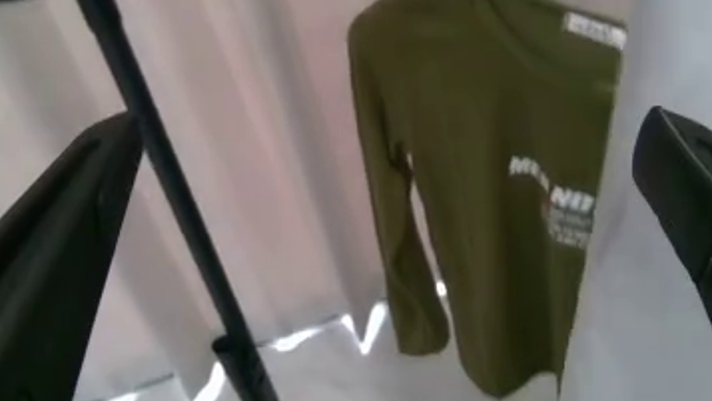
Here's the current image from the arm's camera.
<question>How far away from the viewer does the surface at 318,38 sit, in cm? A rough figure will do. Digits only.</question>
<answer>121</answer>
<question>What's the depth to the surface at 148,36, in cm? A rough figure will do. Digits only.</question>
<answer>113</answer>
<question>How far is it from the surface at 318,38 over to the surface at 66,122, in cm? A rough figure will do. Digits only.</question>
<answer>49</answer>
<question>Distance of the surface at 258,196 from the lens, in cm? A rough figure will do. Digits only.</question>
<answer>138</answer>
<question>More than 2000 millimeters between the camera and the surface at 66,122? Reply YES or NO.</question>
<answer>NO</answer>
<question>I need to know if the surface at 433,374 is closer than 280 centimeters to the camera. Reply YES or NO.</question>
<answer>YES</answer>
